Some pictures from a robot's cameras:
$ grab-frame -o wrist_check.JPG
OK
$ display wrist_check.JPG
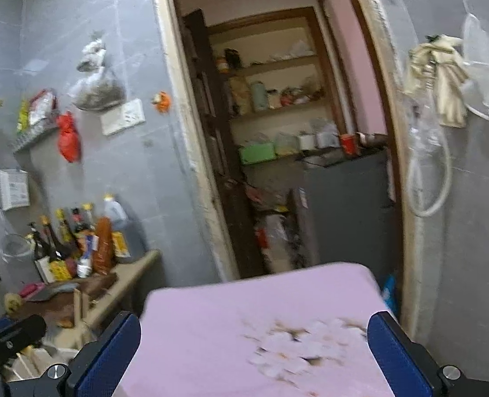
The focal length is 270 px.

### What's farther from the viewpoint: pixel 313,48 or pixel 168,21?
Pixel 313,48 is deeper.

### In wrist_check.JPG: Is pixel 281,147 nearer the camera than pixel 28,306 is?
no

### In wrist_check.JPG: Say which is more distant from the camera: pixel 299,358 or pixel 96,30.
Pixel 96,30 is further.

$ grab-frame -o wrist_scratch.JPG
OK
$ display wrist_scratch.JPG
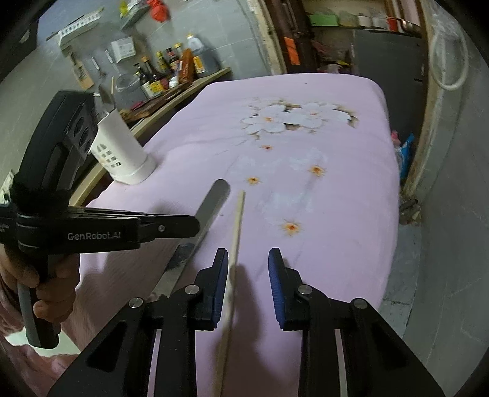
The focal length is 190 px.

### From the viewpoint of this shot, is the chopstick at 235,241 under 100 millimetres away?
no

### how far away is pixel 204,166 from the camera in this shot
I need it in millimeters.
It's 239 millimetres away.

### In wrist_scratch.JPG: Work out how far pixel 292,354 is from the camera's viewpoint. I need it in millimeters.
Approximately 88 millimetres.

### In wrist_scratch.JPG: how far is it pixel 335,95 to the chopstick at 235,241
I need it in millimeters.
It's about 309 millimetres.

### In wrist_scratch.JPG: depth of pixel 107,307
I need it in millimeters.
141 millimetres or so.

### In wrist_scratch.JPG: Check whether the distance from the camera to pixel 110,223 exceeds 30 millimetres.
yes

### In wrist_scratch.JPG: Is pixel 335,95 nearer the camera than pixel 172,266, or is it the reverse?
Pixel 172,266.

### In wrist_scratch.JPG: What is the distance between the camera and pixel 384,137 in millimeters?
Maybe 177 millimetres.

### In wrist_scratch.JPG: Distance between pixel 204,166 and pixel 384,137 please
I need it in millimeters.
Somewhere around 240 millimetres.

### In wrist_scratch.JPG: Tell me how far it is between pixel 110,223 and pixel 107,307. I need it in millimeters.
147 millimetres

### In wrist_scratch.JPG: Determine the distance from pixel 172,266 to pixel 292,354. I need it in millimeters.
Around 124 millimetres.

